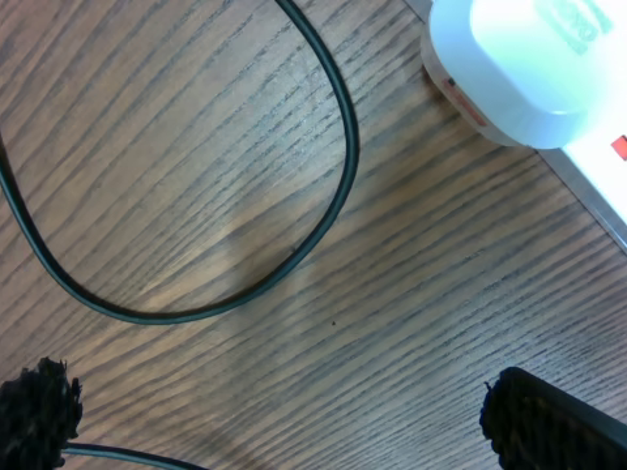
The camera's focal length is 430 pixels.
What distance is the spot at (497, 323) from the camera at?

Around 171 mm

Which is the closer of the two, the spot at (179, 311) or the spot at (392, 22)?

The spot at (392, 22)

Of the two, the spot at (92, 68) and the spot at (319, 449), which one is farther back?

The spot at (319, 449)

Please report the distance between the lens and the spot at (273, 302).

Around 181 mm

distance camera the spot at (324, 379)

Around 186 mm

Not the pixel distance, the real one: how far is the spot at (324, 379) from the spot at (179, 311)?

Around 71 mm

